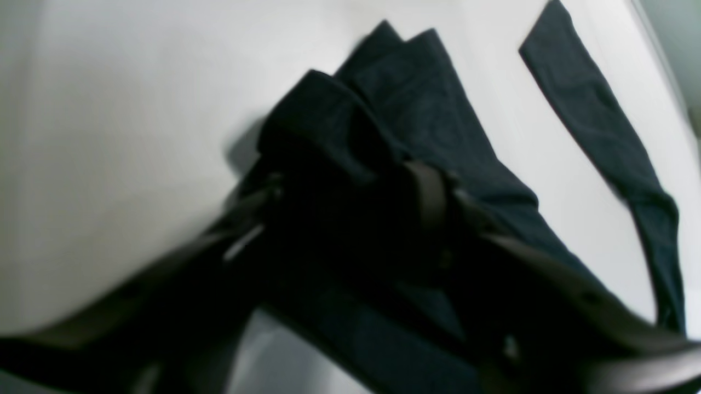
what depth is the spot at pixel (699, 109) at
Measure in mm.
~476 mm

